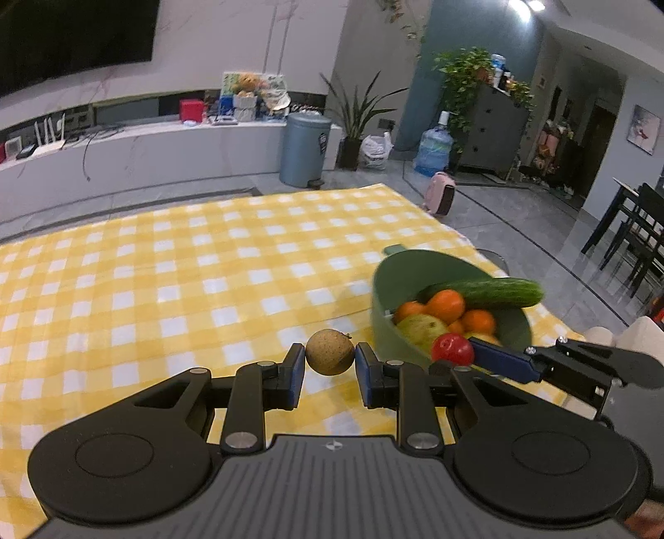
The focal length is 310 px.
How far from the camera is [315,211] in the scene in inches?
23.38

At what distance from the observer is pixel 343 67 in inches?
72.01

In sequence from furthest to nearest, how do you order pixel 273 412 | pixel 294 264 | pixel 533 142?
pixel 533 142 → pixel 294 264 → pixel 273 412

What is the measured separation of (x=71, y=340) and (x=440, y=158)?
8.583 ft

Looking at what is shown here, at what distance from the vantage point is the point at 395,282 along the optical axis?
1.241 ft

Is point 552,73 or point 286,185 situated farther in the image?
point 552,73

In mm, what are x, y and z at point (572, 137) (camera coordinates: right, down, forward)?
(4131, -2393, 3759)

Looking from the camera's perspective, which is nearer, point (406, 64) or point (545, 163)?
point (406, 64)

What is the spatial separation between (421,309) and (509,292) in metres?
0.109

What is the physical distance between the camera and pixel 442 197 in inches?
64.72

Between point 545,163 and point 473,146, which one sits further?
point 545,163

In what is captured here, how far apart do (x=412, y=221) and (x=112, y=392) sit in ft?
1.995

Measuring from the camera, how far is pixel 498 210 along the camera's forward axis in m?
2.194

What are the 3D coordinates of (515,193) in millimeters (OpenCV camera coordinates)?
(1966, -887, 2843)

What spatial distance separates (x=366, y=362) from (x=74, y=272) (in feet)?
1.467

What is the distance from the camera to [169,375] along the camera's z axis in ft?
0.876

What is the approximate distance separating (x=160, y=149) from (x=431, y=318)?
1.624m

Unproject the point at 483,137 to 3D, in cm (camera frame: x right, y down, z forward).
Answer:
(146.7, -135.4, 256.1)

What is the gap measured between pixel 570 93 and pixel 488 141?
3.157 m

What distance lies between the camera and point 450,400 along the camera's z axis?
9.2cm

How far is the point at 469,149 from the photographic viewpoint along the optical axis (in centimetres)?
256.8

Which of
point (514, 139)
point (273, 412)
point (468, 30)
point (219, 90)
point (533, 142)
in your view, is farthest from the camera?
point (533, 142)

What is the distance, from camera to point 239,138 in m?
1.567
